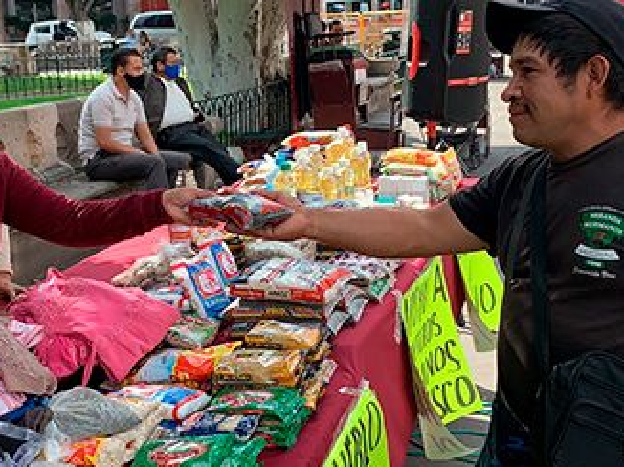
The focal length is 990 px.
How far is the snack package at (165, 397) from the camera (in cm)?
283.2
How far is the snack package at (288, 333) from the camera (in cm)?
319.7
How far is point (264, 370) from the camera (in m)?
2.951
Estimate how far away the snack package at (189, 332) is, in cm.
334.4
